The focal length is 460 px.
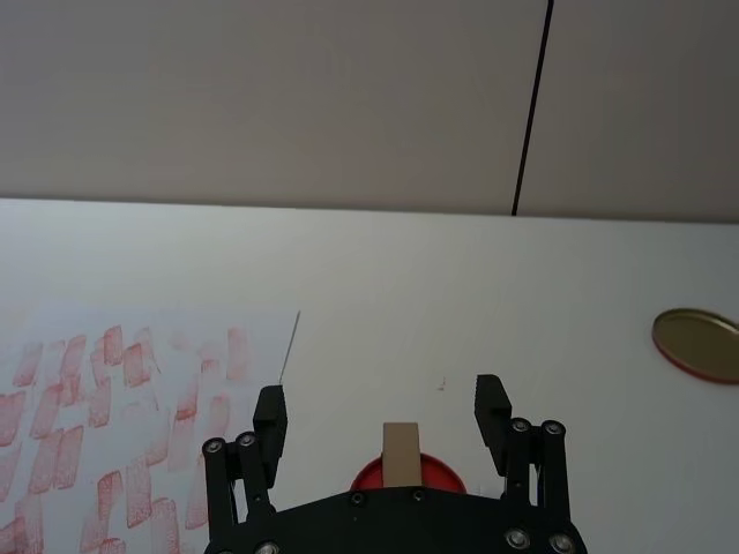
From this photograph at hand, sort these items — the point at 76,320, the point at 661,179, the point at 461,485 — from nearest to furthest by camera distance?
1. the point at 461,485
2. the point at 76,320
3. the point at 661,179

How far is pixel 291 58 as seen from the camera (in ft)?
1.204

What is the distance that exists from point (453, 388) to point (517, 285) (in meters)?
0.108

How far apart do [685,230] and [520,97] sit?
0.185 m

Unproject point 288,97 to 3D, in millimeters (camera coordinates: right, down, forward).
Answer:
(-69, -154, 388)

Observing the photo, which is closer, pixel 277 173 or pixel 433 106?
pixel 433 106

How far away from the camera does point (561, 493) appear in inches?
5.15

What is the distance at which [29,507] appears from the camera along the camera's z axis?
0.245m

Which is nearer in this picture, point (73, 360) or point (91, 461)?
point (91, 461)

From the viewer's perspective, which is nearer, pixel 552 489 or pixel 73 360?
pixel 552 489

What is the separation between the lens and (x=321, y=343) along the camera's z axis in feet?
1.053

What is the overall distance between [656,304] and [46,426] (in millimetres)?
422

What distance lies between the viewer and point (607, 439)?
0.855ft

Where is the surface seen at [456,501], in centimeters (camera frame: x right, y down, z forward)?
(2.2, 5.5, 11.0)

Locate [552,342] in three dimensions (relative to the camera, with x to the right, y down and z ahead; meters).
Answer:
(0.127, 0.045, 0.313)

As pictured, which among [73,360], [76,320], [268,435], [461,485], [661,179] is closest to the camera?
[268,435]

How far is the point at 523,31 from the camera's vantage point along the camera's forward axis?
1.087 ft

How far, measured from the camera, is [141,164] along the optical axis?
0.449 m

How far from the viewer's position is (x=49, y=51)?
0.391 m

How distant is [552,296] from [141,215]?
1.262 feet

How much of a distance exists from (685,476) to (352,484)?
179 millimetres

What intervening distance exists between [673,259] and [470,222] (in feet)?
0.541

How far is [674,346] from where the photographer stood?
0.300 m
